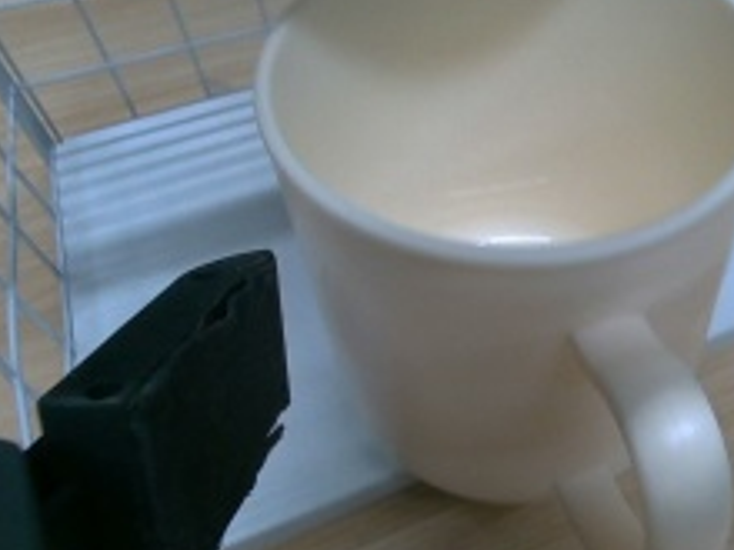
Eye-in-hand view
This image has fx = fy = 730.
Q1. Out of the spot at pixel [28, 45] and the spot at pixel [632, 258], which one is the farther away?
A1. spot at pixel [28, 45]

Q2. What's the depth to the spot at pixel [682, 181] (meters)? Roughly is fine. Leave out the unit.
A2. 0.14

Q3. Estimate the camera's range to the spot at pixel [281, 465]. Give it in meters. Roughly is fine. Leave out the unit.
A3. 0.18

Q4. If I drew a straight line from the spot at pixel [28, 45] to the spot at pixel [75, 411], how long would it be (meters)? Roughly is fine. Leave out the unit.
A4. 0.29

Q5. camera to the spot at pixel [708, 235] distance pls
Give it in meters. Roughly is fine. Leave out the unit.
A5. 0.09

